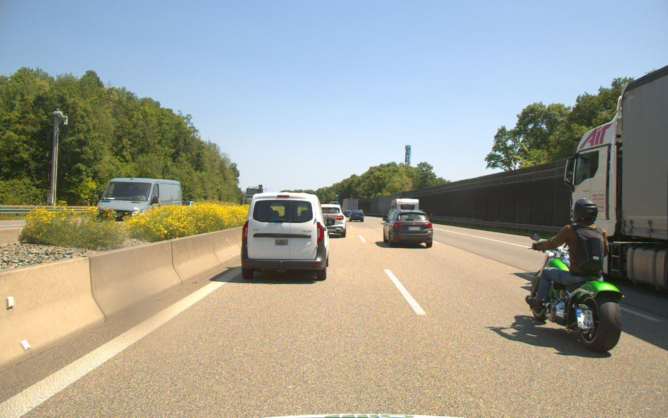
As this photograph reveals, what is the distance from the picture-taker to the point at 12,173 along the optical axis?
188 feet

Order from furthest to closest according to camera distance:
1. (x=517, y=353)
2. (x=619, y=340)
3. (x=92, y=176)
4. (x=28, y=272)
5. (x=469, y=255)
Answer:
1. (x=92, y=176)
2. (x=469, y=255)
3. (x=28, y=272)
4. (x=517, y=353)
5. (x=619, y=340)

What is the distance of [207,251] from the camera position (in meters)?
13.6

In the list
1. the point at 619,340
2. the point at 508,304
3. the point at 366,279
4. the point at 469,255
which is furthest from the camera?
the point at 469,255

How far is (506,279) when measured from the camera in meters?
12.8

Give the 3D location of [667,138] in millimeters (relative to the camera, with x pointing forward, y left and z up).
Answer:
(10139, -5920, 1158)

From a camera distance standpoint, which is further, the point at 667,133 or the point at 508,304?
the point at 667,133

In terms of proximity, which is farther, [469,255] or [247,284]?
[469,255]

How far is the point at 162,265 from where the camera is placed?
10.1 metres

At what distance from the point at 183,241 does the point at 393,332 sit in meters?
6.01

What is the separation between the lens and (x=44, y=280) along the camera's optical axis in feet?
19.9

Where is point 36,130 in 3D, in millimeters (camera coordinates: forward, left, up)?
(58705, 31707, 7481)

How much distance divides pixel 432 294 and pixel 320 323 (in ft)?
11.3

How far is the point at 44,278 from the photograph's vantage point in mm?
6056

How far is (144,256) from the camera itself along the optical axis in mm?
9198

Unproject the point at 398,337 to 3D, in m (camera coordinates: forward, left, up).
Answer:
(6.86, -0.72, -1.54)

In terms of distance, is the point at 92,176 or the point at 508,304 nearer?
the point at 508,304

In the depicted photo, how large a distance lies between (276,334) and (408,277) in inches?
257

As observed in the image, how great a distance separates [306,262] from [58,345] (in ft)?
17.4

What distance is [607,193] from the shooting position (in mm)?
12534

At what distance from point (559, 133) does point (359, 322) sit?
79308 millimetres

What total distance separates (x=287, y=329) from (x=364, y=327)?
1.00m

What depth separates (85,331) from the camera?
659cm
